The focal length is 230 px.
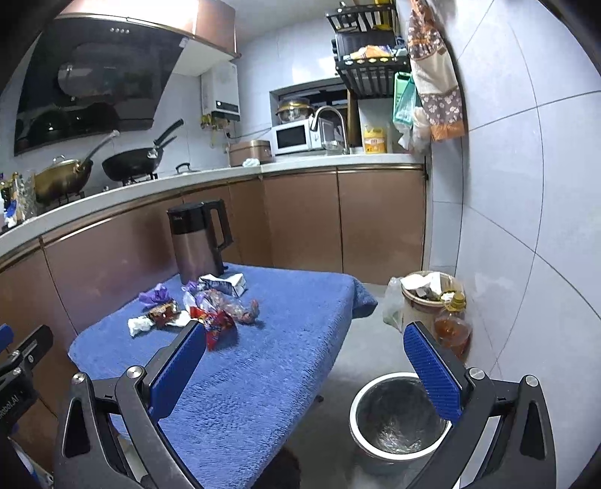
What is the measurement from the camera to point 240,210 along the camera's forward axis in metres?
1.135

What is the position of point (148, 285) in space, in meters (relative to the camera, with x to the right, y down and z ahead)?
(-0.520, 0.097, 0.643)

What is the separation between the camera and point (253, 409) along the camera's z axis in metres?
0.259

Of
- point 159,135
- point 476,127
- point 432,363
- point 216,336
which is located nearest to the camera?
point 432,363

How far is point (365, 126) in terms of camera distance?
1418mm

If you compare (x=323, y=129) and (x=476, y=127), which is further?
(x=323, y=129)

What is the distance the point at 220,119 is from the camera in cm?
150.5

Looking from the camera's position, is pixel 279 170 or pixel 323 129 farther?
pixel 323 129

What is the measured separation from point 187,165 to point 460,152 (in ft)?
4.535

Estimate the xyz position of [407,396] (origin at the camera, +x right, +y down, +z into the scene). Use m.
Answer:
(0.270, 0.370, 0.487)

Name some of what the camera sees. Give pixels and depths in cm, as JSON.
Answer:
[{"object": "steel bin", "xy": [398, 418], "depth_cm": 50.7}, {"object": "oil bottle", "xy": [452, 324], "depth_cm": 68.2}, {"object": "beige bin", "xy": [421, 301], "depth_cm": 76.0}]

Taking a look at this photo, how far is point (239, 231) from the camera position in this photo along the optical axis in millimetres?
1136

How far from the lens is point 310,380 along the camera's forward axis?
12.43 inches

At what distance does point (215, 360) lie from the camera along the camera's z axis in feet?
1.162

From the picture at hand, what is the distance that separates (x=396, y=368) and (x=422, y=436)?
0.390m

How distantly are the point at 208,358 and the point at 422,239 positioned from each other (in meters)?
1.104

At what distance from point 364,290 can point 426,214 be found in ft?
2.185

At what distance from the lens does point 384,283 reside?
1255 mm
